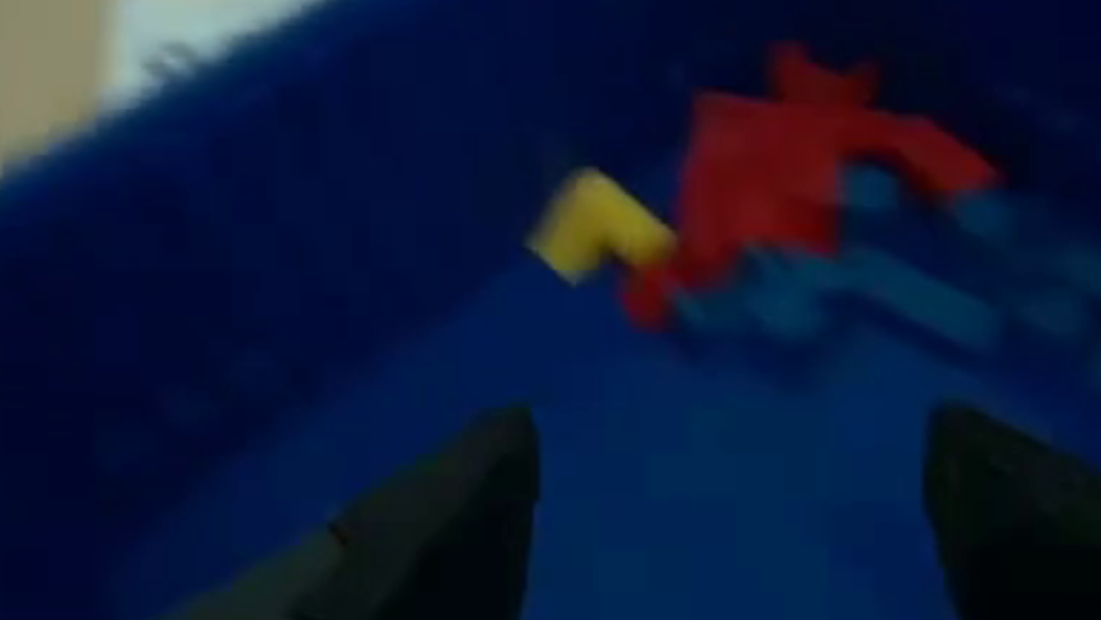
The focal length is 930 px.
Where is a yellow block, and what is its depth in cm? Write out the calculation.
Pixel: (597, 225)
Edge pixels: (567, 277), (633, 198)
Size in pixels = √((633 − 567)² + (277 − 198)²) = 103 px
Actual size ≈ 6.0 cm
Distance from the camera = focal length × actual size / size in pixels = 930 × 6.0 / 103 = 54.2 cm
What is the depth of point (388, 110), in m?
0.42
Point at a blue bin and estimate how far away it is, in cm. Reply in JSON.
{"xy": [67, 397], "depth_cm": 39.6}
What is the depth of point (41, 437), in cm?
39.7
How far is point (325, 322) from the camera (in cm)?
46.9
